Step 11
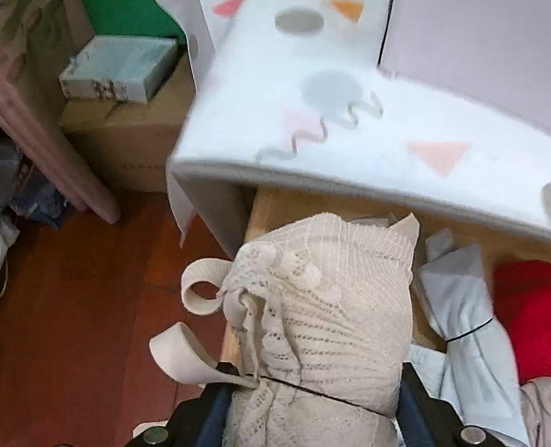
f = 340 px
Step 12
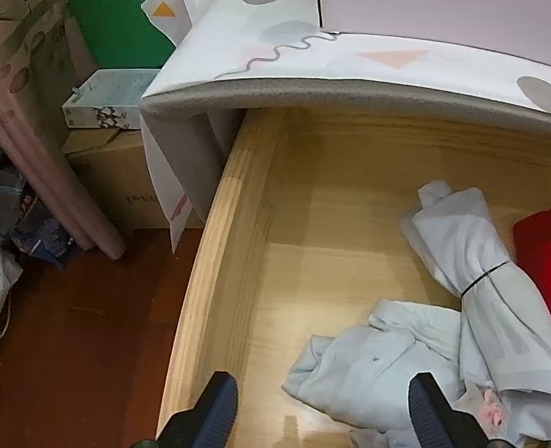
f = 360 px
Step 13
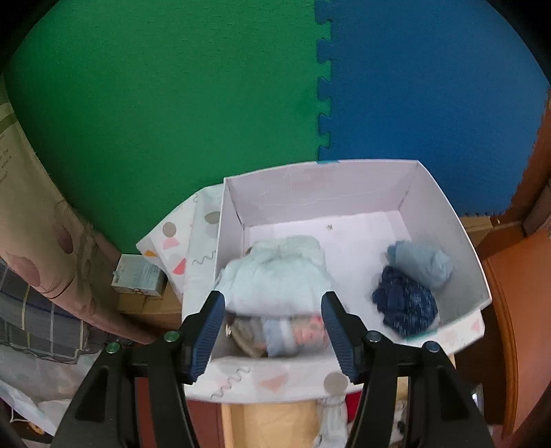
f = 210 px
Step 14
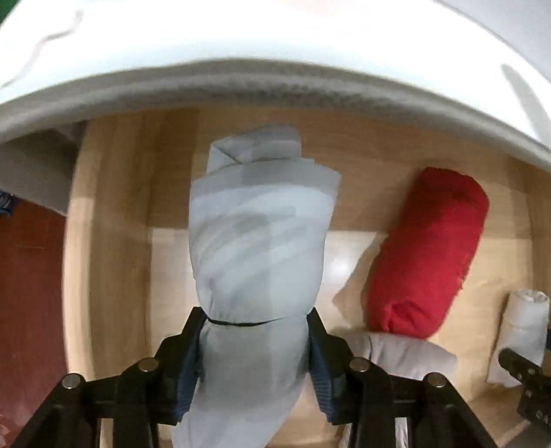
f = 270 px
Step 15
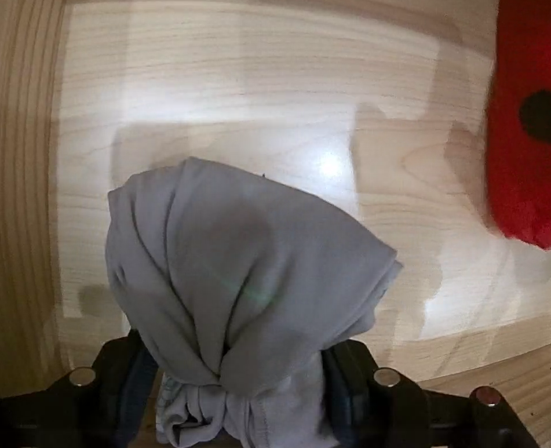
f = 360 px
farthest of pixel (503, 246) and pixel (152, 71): pixel (503, 246)
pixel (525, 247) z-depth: 17 cm
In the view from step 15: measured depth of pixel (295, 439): 8 cm
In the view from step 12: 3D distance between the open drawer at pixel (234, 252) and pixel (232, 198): 3 cm
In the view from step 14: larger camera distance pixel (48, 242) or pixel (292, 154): pixel (48, 242)
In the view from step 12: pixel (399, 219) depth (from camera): 27 cm
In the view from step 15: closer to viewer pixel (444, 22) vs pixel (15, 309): pixel (15, 309)
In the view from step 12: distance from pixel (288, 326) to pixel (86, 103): 55 cm
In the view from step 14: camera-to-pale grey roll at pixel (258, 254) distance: 10 cm
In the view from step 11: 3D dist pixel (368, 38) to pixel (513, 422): 28 cm
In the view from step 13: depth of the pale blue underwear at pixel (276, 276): 16 cm
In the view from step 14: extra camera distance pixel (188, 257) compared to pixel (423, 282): 3 cm
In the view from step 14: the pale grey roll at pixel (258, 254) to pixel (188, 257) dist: 9 cm
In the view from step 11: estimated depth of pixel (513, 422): 16 cm
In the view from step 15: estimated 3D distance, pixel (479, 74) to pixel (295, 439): 17 cm
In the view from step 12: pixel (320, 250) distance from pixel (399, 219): 7 cm
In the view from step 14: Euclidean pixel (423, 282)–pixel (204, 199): 13 cm
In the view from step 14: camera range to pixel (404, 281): 14 cm
